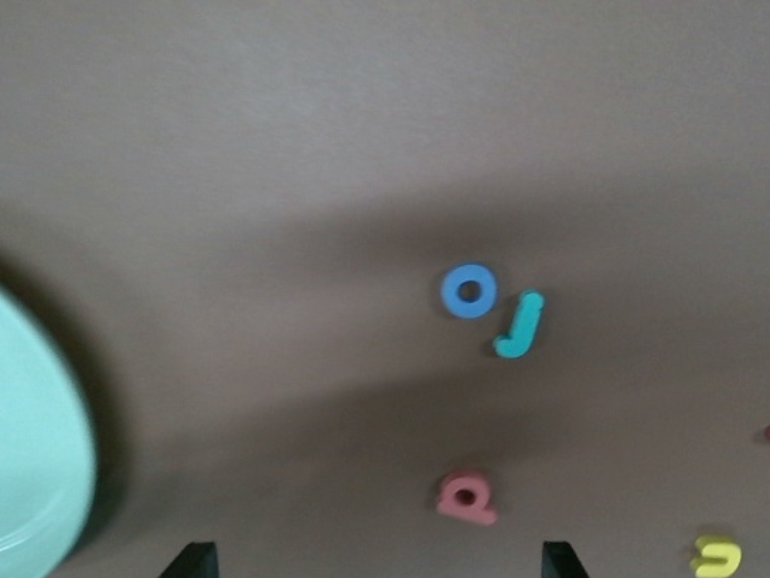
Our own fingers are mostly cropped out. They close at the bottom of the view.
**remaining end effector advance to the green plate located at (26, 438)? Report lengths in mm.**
about 95 millimetres

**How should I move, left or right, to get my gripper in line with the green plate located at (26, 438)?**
left

